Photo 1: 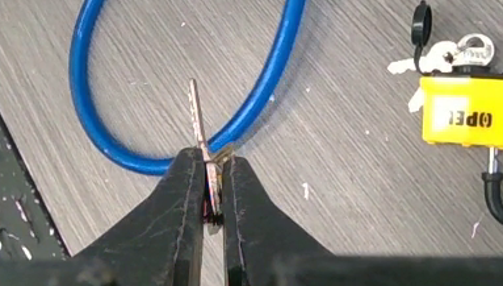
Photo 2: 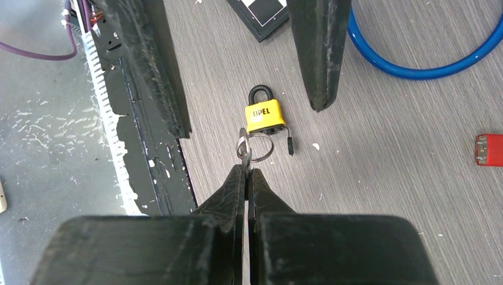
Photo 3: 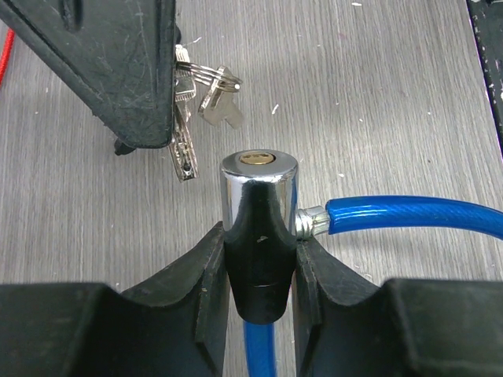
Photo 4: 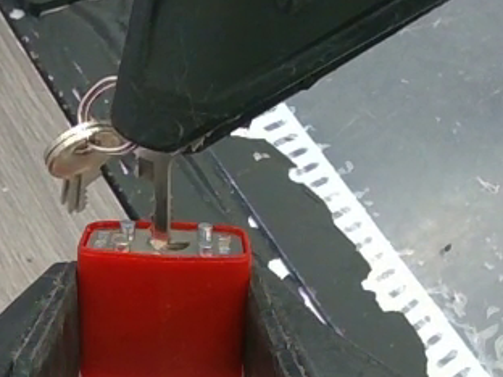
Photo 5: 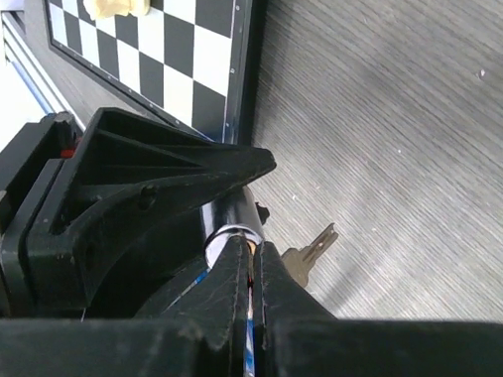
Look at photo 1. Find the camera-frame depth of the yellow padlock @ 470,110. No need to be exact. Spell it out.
Twenty-nine centimetres.

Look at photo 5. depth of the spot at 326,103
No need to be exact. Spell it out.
Twenty-four centimetres.

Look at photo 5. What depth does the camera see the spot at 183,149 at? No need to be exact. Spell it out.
Nineteen centimetres.

